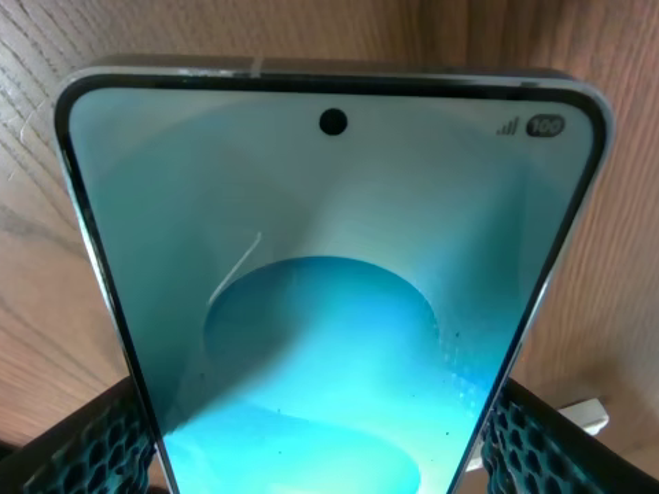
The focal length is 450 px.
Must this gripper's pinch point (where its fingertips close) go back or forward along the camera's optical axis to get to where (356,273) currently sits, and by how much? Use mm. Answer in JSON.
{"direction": "back", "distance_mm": 23}

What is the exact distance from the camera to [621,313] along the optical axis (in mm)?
417

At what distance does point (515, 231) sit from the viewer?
0.07 metres

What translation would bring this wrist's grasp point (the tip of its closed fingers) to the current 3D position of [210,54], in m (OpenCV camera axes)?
(-0.040, -0.107, 0.072)

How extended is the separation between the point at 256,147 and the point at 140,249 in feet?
0.08

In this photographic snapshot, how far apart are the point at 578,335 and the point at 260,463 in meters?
0.42

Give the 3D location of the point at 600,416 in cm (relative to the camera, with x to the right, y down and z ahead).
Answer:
(34.8, 21.8, 58.0)

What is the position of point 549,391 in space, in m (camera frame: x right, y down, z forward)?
(0.259, 0.170, 0.531)

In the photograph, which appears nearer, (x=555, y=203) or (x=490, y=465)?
(x=555, y=203)

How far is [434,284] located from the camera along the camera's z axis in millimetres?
73

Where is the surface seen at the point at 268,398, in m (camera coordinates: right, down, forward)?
(-0.012, 0.030, 0.088)

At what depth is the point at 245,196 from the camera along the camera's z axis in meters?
0.06

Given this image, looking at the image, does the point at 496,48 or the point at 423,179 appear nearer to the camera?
the point at 423,179

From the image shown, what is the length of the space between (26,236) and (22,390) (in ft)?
0.51

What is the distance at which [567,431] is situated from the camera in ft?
0.23

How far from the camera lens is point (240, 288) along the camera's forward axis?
0.07 m

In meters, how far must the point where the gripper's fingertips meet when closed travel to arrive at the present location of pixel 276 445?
0.01

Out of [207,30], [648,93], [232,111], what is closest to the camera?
[232,111]

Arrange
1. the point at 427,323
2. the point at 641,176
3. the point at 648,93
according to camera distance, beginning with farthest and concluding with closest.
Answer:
1. the point at 641,176
2. the point at 648,93
3. the point at 427,323

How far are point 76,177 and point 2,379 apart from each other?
30.2 centimetres

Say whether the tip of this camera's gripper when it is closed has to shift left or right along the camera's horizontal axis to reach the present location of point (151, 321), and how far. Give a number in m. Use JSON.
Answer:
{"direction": "left", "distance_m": 0.026}

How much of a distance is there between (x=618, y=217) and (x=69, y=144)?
33.4 centimetres

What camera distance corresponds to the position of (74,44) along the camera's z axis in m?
0.15

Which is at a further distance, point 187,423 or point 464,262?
point 187,423

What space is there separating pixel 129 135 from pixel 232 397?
0.05 m

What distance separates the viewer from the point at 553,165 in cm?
6.2

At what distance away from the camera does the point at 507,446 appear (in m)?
0.08
